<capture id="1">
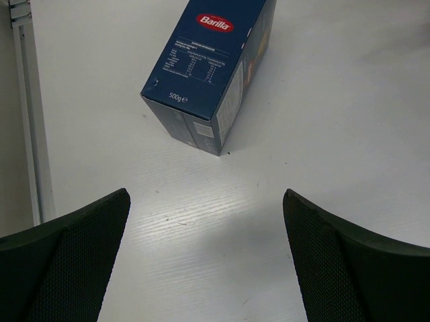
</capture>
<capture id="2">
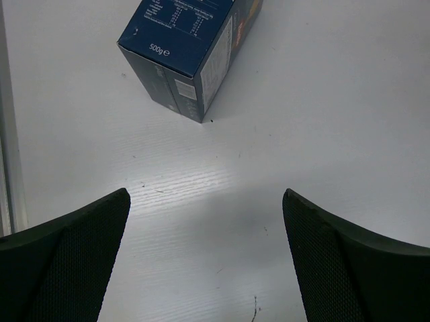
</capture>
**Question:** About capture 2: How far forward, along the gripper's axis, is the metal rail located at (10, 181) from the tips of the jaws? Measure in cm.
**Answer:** 12.3 cm along the approach axis.

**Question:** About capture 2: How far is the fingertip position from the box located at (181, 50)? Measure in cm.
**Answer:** My estimate: 14.0 cm.

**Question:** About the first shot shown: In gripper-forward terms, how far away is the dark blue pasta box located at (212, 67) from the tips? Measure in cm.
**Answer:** About 15.2 cm, forward only.

